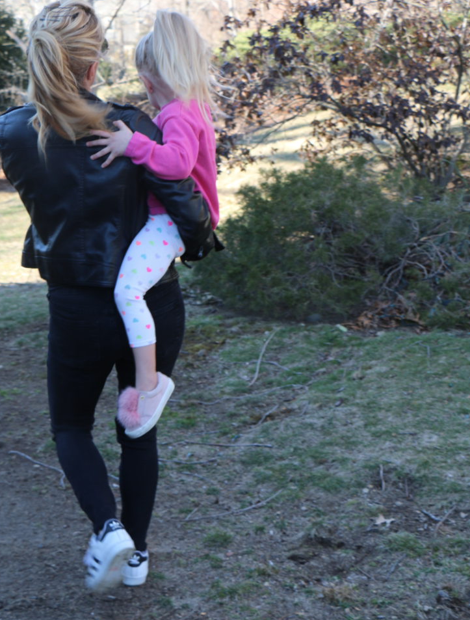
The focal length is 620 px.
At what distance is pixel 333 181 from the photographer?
198 inches

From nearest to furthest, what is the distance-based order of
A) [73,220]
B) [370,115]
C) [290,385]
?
[73,220], [290,385], [370,115]

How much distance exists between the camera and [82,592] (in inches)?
87.1

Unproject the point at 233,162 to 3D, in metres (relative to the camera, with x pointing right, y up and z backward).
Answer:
(-0.01, 1.55, -6.50)

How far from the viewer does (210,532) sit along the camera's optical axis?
2615 millimetres

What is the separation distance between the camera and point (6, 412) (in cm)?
383

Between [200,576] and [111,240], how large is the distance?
4.33 ft

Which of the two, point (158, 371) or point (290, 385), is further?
point (290, 385)

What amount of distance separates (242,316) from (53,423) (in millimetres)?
3408

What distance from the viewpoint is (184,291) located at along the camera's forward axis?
620 cm

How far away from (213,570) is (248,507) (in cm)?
46

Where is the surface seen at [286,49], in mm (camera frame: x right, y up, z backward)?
(483, 2446, -5783)

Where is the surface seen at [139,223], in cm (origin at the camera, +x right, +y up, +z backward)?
(-30, 27, -191)

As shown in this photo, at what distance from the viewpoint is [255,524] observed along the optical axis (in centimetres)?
265

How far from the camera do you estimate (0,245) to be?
29.1 feet

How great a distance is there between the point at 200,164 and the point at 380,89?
4560mm

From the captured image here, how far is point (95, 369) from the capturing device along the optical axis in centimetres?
196

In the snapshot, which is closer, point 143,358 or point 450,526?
point 143,358

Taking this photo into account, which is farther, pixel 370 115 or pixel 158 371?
pixel 370 115

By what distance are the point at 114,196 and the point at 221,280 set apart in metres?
3.49

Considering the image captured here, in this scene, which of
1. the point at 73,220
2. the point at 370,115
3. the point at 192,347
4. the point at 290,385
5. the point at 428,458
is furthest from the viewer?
the point at 370,115

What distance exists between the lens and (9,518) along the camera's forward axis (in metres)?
2.73

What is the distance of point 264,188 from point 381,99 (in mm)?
1842
